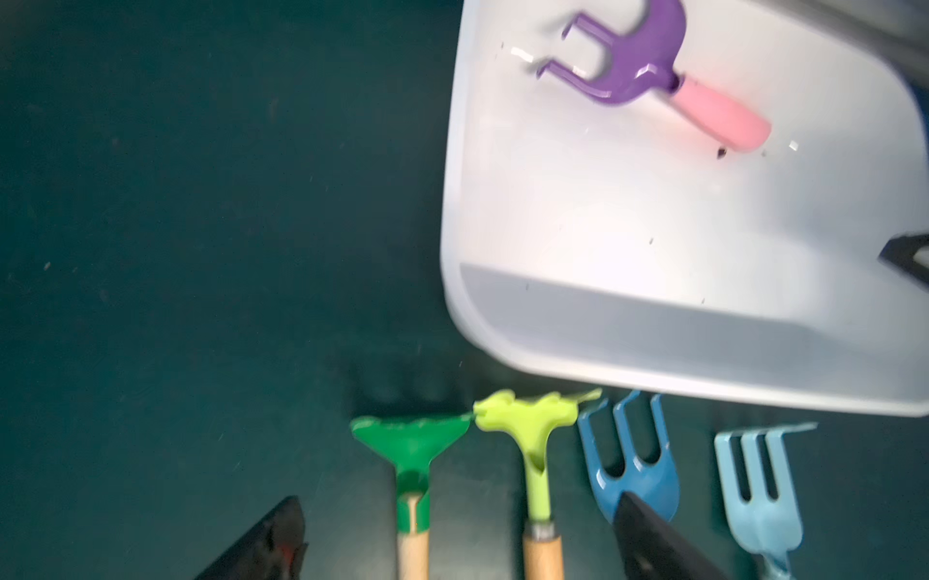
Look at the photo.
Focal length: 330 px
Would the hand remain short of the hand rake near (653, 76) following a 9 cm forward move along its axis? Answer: Yes
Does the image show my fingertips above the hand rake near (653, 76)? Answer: No.
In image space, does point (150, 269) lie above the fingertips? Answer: Yes.
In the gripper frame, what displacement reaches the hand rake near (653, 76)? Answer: You'd move 0.14 m to the right, 0.12 m up and 0.22 m forward.
